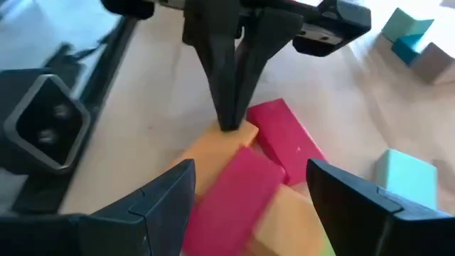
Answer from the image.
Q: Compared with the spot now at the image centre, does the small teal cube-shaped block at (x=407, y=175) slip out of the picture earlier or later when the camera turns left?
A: earlier
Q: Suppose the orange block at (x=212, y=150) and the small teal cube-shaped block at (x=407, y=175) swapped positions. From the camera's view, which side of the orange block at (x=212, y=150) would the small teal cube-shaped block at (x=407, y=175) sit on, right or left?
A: left
